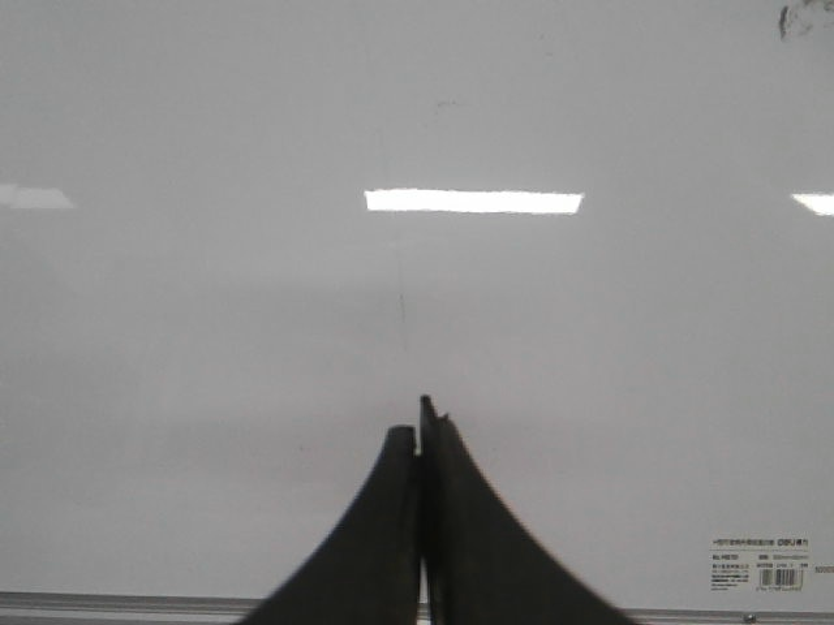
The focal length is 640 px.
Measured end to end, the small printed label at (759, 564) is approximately 5 centimetres.
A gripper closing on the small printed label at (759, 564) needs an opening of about 3 centimetres.
